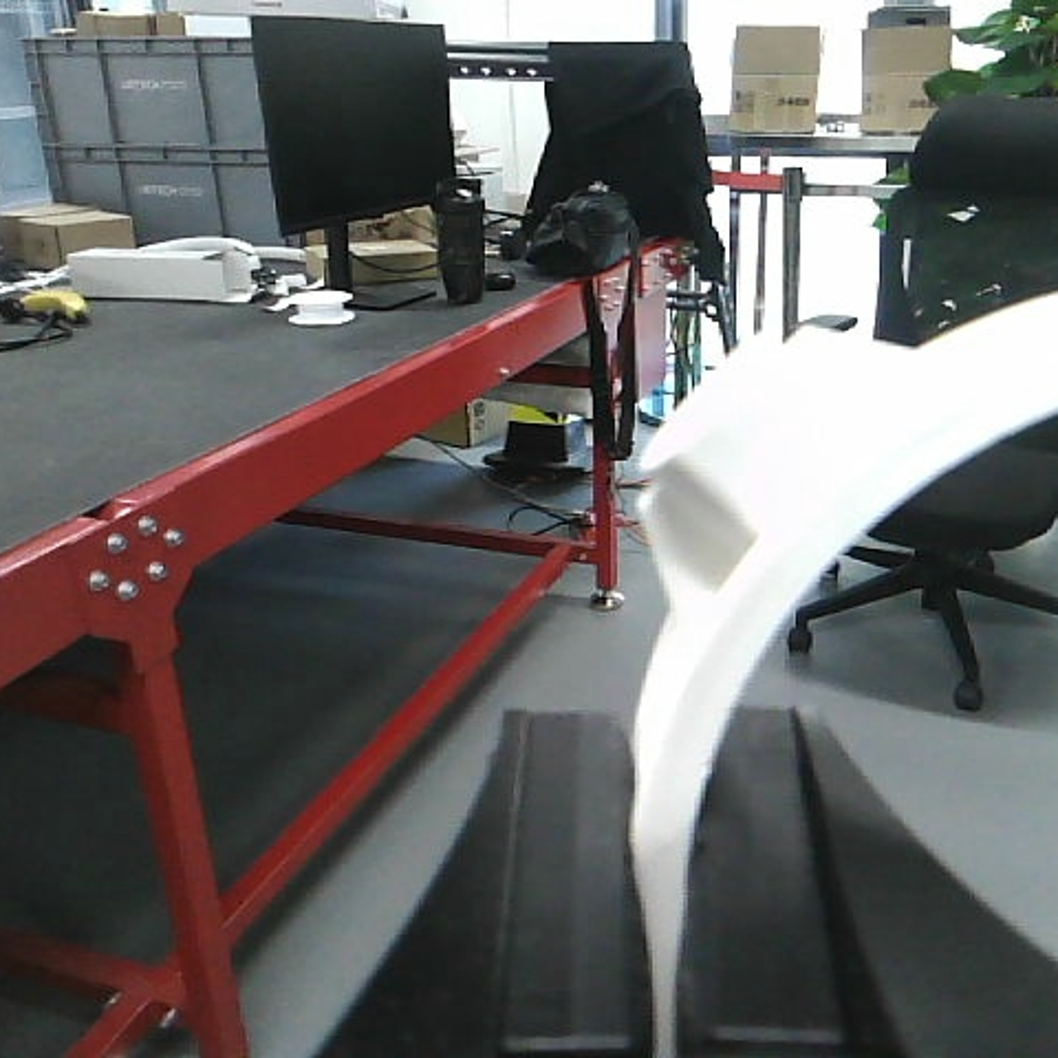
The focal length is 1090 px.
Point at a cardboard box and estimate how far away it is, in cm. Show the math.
Pixel: (774, 56)
Opposite edges: (735, 79), (818, 79)
Span in the image = 818 - 735 = 83 px
Physical span ≈ 23.4 cm
Distance from the camera = focal length * physical span / span in the image = 1090 * 23.4 / 83 = 307.3 cm
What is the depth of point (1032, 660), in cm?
217.1
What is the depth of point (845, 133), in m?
3.13
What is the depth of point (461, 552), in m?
2.67
